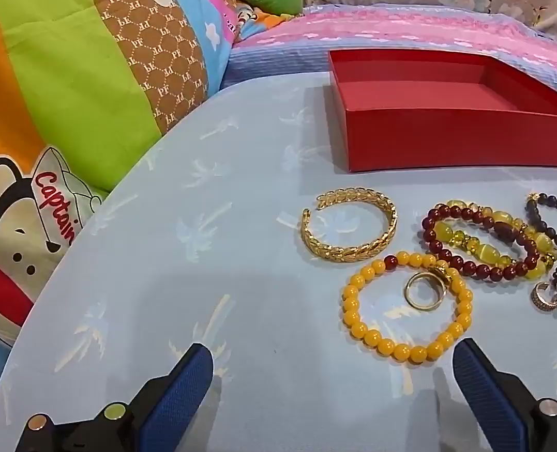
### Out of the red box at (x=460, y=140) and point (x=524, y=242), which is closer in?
Comparing how far the red box at (x=460, y=140) and point (x=524, y=242) are from the camera, the nearer is point (x=524, y=242).

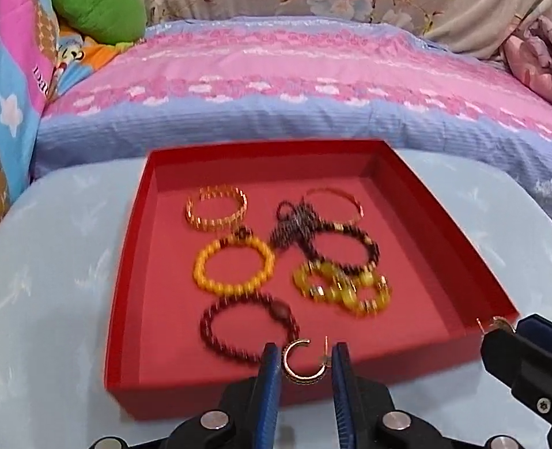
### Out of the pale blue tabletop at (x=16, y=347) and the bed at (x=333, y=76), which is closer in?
Comparing how far the pale blue tabletop at (x=16, y=347) and the bed at (x=333, y=76) are from the camera, the nearer is the pale blue tabletop.

